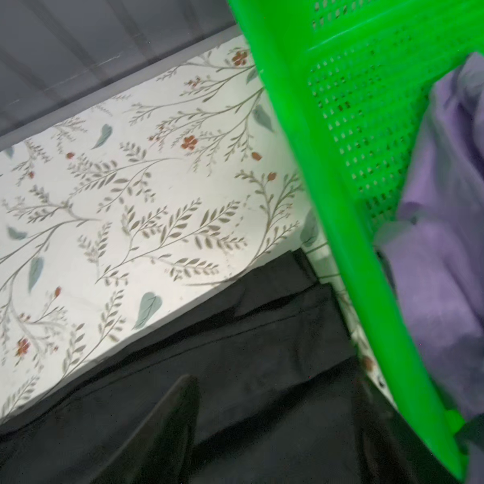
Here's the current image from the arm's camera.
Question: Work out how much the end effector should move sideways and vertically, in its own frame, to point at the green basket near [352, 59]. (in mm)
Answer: 71 millimetres to the right, 110 millimetres up

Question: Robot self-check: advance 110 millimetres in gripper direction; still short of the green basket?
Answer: Yep

